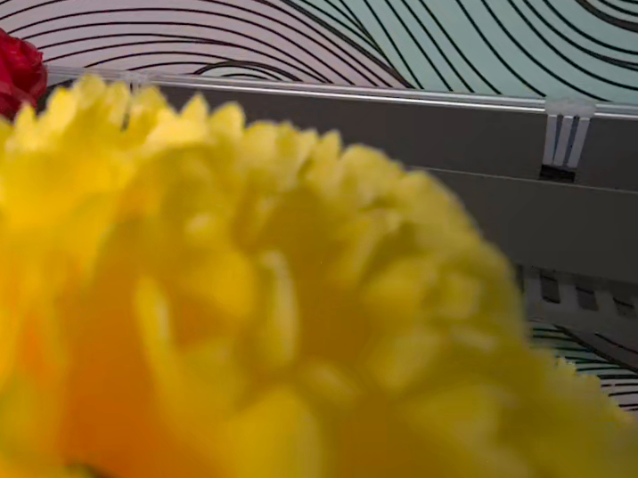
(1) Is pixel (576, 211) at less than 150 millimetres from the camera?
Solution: nope
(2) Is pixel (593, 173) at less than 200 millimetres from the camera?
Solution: nope
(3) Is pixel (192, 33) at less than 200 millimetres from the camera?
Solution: nope
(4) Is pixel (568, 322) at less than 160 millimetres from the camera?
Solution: nope
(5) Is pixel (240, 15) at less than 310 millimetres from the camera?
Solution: nope
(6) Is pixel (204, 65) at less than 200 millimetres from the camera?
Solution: nope
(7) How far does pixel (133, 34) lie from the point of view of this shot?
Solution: 462 millimetres
